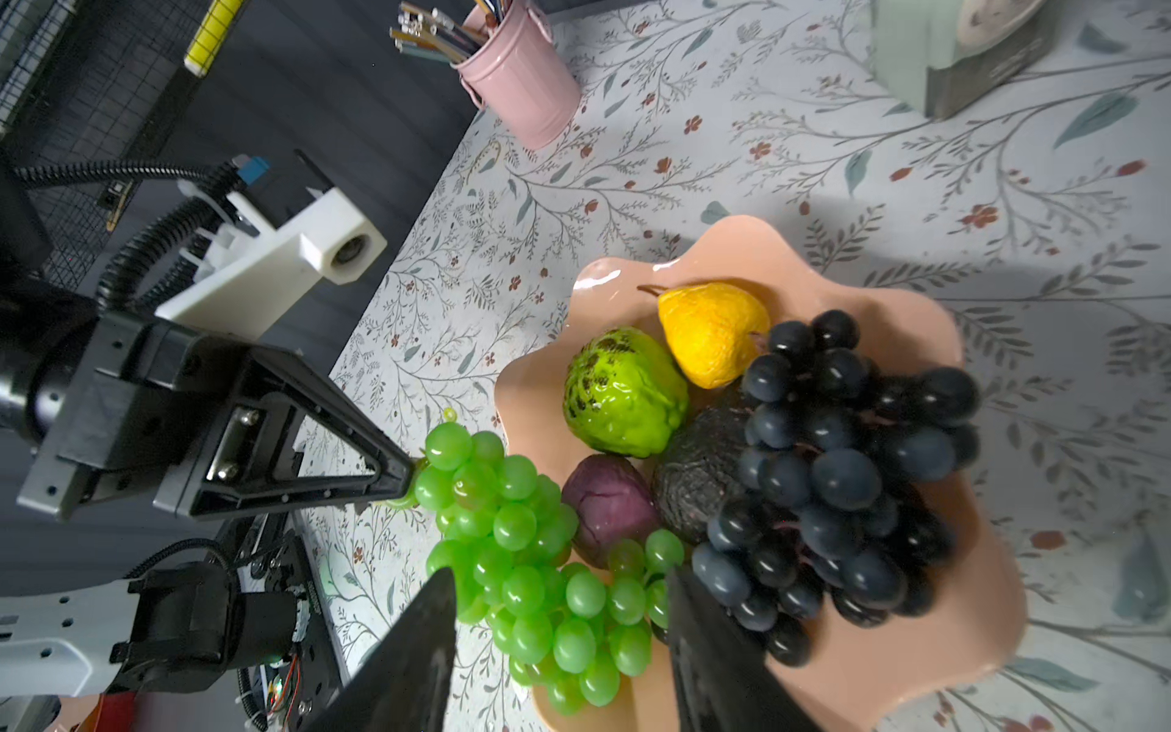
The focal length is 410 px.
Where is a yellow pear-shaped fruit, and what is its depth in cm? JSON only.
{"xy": [709, 316], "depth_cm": 20.7}
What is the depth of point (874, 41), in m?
0.243
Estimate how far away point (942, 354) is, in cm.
15.6
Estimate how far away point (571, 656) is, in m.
0.162
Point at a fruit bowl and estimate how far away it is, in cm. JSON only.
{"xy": [868, 669], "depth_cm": 15.3}
